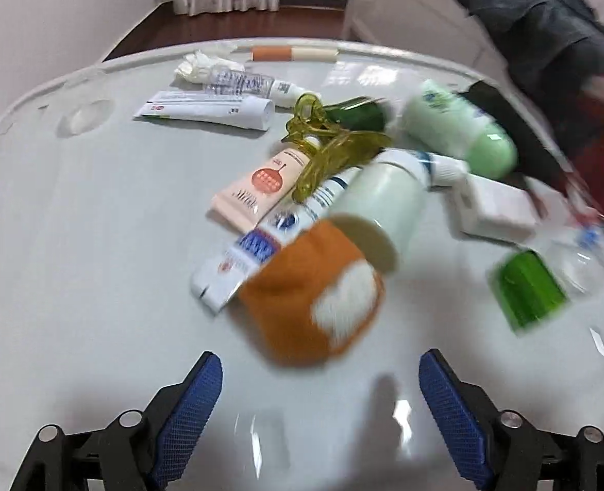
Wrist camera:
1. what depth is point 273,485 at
99 mm
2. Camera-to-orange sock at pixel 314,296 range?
109 mm
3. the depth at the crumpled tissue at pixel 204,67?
229 mm
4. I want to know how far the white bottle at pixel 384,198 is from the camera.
143 mm
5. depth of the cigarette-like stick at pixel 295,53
271 mm
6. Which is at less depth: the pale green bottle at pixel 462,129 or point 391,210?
Point 391,210
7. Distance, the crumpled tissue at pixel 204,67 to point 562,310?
326 mm
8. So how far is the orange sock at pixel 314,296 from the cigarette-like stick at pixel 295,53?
262 mm
